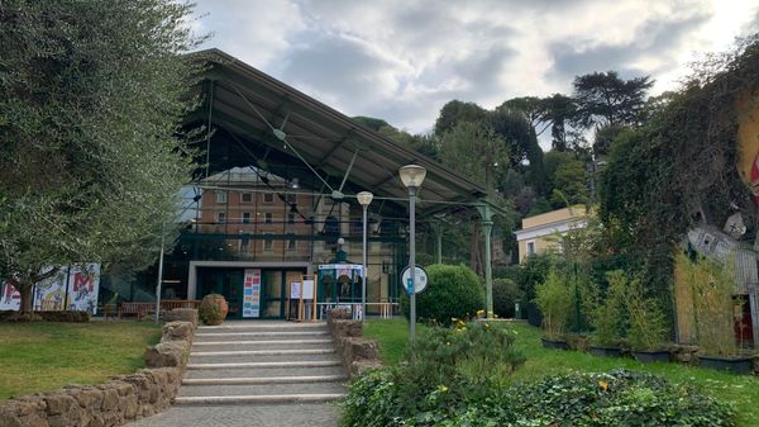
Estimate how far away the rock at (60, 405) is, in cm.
553.9
